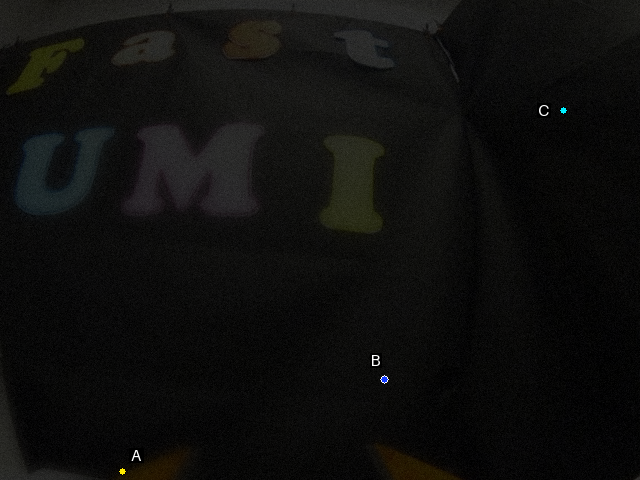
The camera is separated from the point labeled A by 60.6 cm.
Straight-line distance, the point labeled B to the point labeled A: 69.2 cm.
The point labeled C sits 59.8 cm from the camera.
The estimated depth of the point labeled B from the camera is 75.2 cm.
